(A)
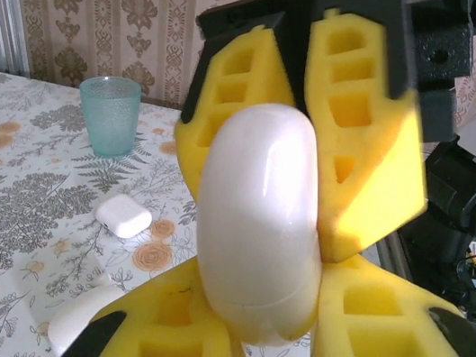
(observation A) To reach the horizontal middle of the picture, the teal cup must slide right.
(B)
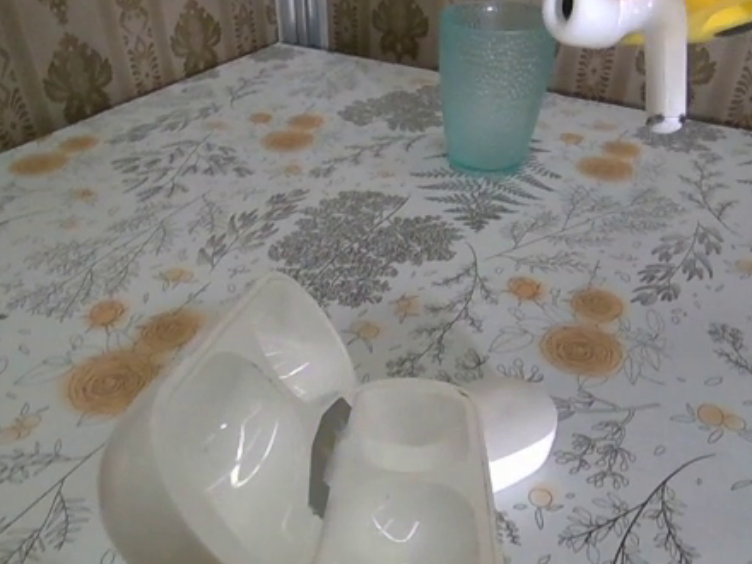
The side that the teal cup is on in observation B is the right.
